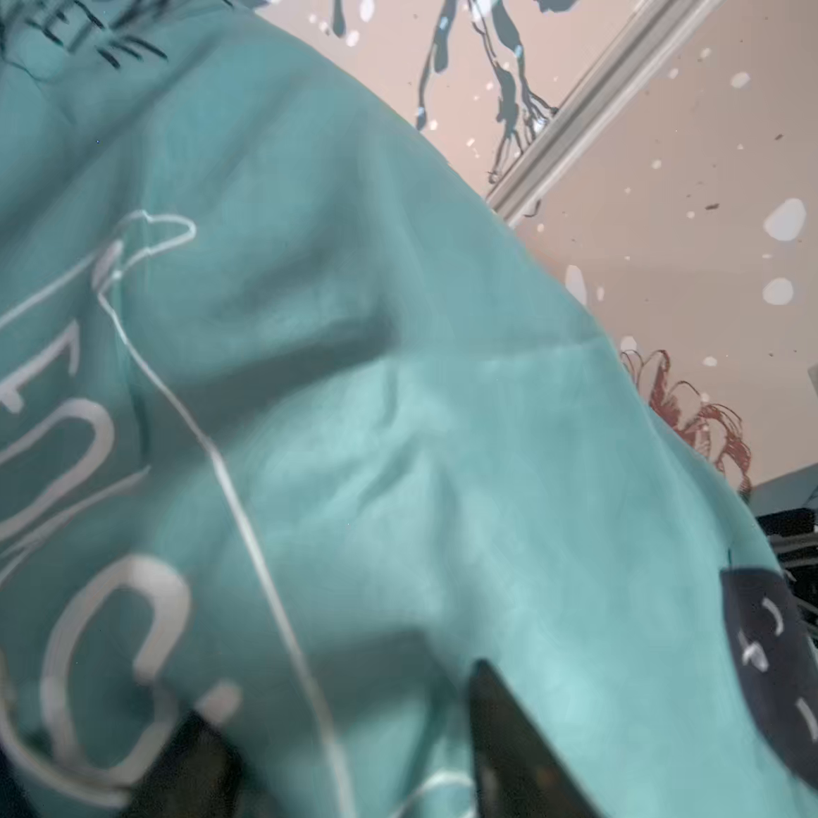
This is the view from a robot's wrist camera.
Compute the x-y correction (end-effector frame, no approach) needed to point the gripper at the teal pillowcase at (412, 438). (Unit: millimetres) No need to be exact. Format: JSON Positive means left and up.
=> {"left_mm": -13, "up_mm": 36}
Robot self-check: advance 70 mm in gripper direction; still short of the teal pillowcase at (412, 438)? Format: JSON
=> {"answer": false}
